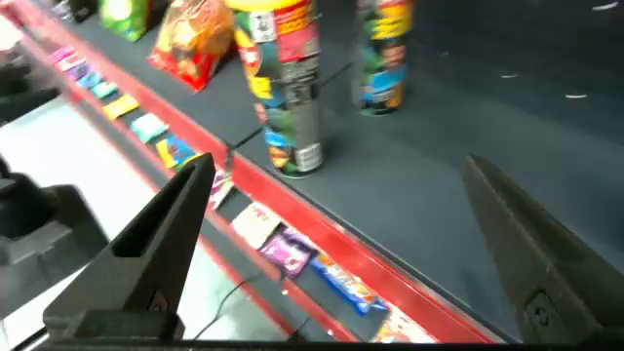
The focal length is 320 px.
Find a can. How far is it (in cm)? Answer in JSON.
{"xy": [384, 15], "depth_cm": 32.8}
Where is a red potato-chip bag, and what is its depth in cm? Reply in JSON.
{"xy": [193, 43], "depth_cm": 51.2}
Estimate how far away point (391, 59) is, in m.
0.370
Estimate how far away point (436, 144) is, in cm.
39.0
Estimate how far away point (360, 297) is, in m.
0.664
